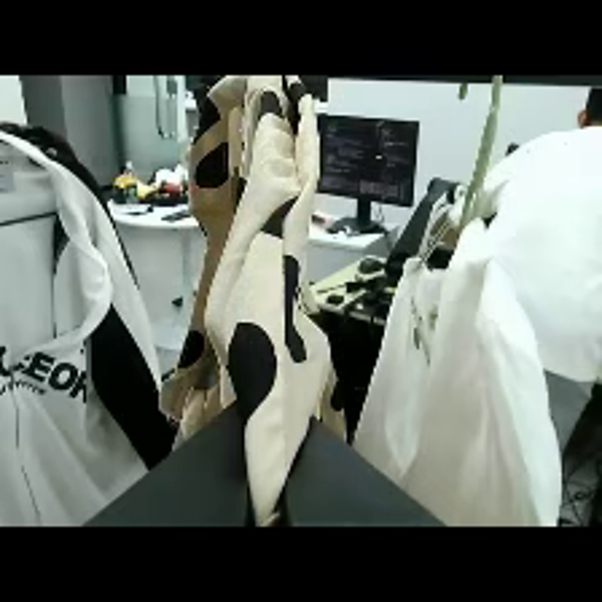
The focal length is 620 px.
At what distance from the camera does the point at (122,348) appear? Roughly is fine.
Roughly 0.79 metres

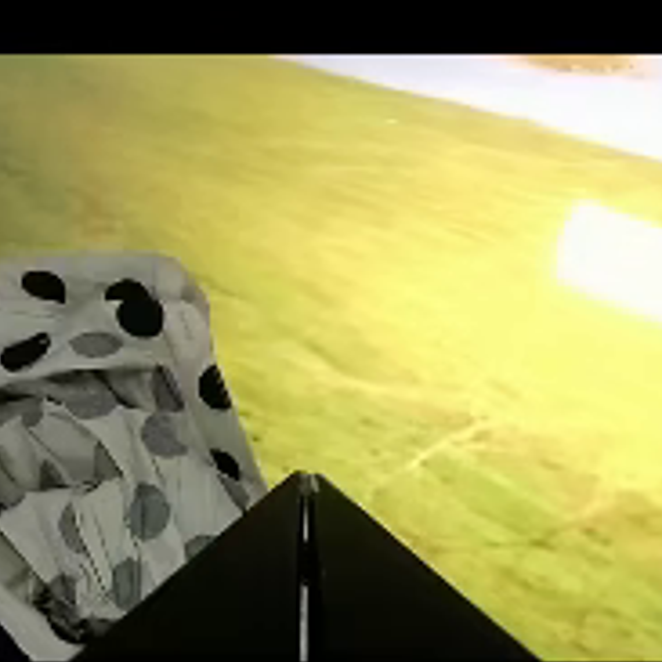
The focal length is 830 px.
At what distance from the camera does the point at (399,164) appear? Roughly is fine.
Roughly 0.53 metres

